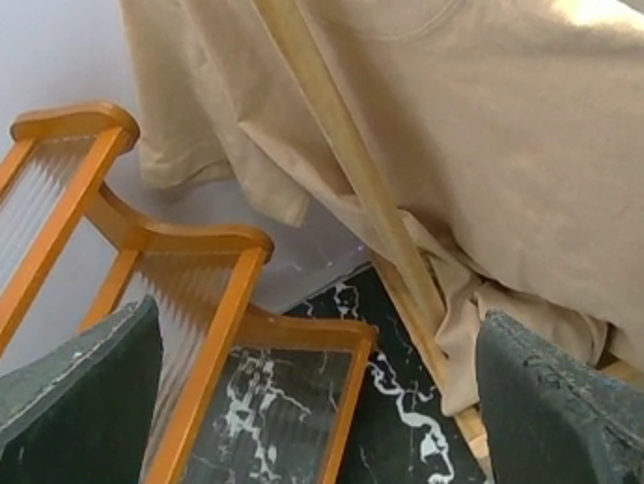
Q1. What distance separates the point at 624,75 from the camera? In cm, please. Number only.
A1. 24.5

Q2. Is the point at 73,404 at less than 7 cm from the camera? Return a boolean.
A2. false

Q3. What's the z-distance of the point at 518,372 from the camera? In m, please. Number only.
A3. 0.114

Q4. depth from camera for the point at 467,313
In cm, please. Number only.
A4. 50.5

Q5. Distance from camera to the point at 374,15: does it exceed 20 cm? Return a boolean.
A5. true

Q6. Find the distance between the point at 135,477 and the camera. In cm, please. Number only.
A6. 13.3

